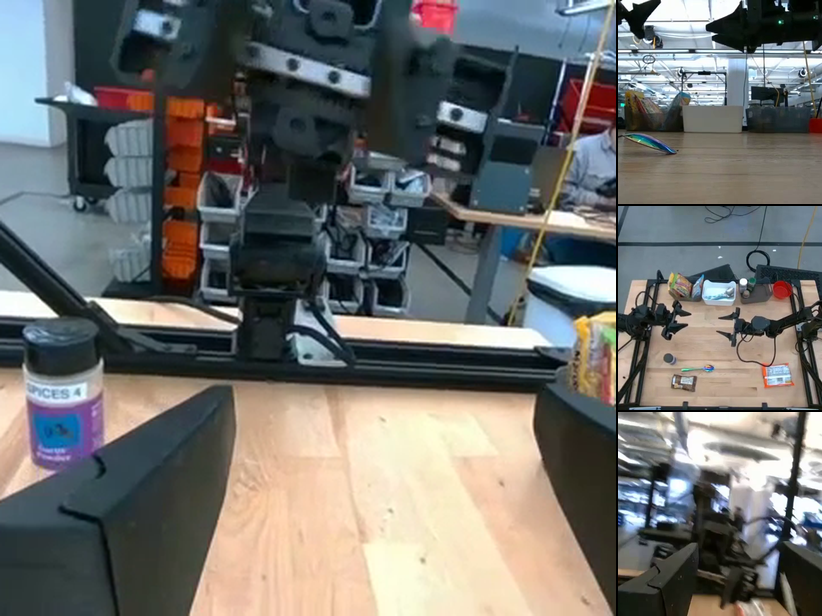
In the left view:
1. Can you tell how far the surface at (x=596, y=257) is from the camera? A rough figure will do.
230 cm
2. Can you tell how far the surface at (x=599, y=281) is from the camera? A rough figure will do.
200 cm
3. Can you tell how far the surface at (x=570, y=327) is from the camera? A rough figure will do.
190 cm
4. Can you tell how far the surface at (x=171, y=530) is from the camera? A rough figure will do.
8 cm
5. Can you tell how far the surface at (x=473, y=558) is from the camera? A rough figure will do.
36 cm
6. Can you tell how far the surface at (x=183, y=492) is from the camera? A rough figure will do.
8 cm
